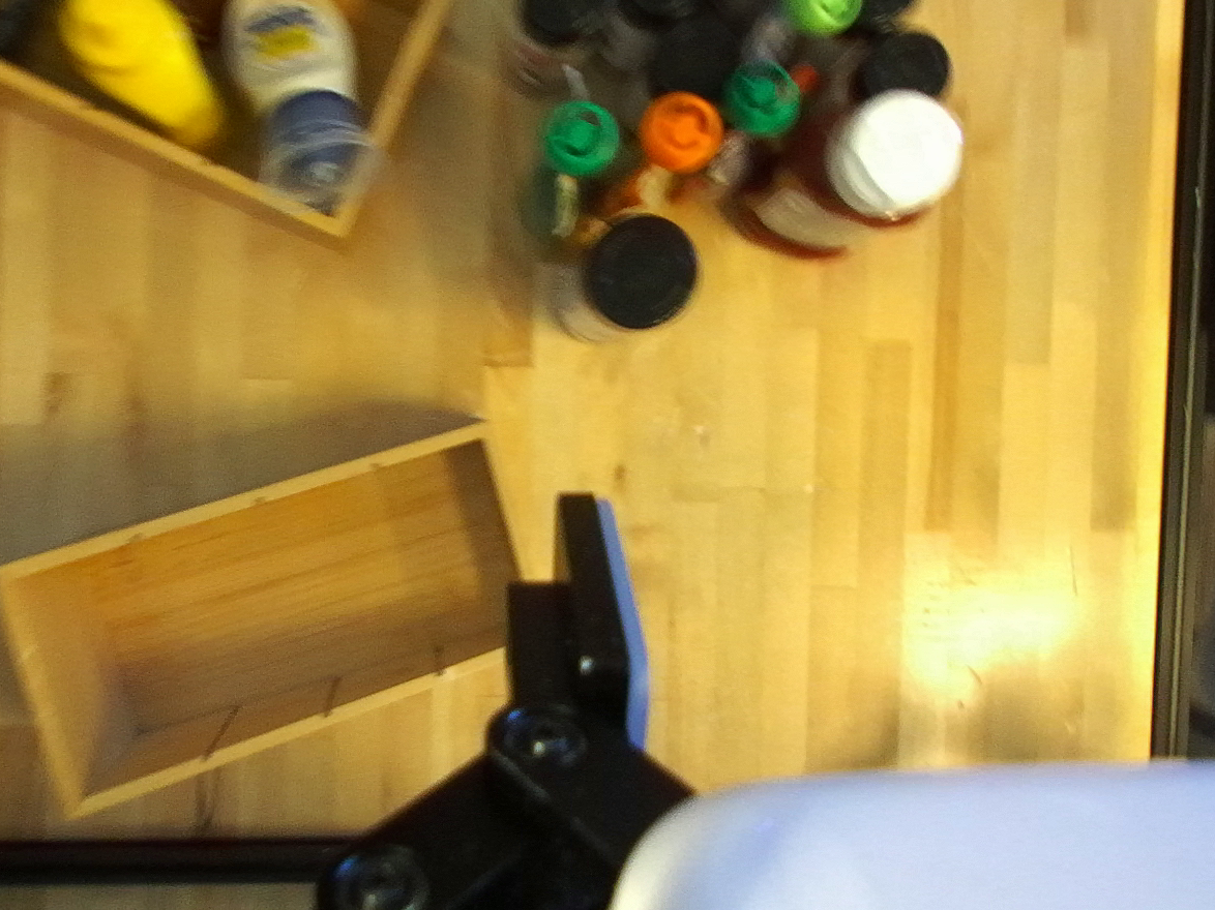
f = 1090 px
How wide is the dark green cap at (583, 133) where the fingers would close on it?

1.3 inches

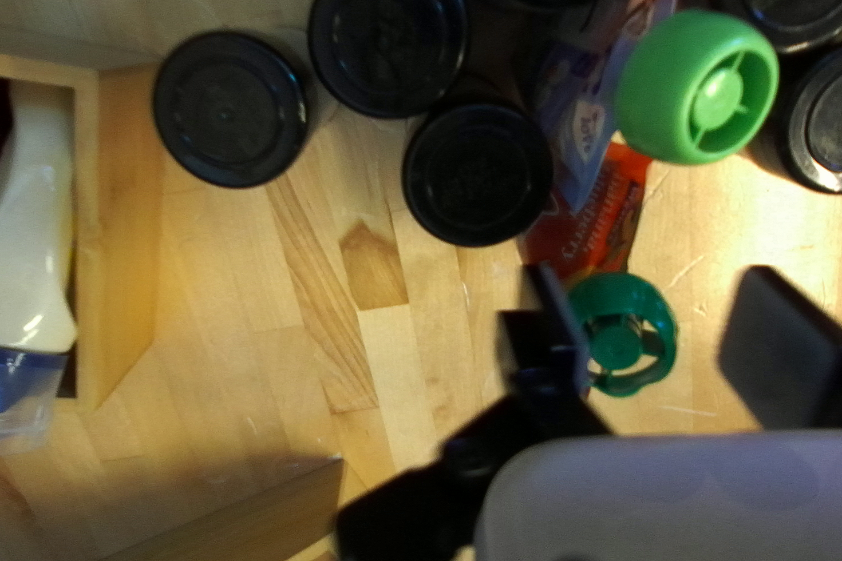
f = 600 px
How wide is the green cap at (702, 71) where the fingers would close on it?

1.3 inches

